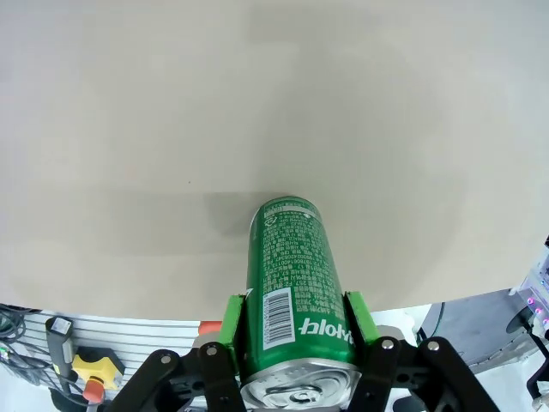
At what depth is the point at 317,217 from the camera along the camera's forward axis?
0.561 feet

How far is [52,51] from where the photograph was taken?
15.2 cm

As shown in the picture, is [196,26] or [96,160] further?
[96,160]

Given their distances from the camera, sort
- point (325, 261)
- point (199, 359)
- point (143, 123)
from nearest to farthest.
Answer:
point (199, 359) < point (325, 261) < point (143, 123)

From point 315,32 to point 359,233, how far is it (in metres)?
0.14

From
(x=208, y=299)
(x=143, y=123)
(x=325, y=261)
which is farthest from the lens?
(x=208, y=299)

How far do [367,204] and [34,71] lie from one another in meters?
0.26

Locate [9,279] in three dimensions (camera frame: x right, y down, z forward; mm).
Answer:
(-298, 74, 268)

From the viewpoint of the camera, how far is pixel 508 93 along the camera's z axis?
163 millimetres

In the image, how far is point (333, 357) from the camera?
91 millimetres

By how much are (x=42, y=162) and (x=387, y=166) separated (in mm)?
255

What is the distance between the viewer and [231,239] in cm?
23.1

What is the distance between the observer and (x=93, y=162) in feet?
0.65

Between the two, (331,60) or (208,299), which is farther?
(208,299)

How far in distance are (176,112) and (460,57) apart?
0.19 m

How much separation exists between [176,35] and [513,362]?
3274 millimetres

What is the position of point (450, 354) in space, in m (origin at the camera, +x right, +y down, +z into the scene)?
(0.062, 0.046, 0.083)

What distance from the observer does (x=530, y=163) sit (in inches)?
7.50

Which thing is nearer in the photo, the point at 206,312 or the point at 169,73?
the point at 169,73

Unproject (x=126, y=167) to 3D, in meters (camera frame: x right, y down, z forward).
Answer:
(-0.096, -0.033, 0.199)

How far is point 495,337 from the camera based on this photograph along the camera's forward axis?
1809mm

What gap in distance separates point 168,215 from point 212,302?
0.310 ft

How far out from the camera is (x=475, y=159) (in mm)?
192
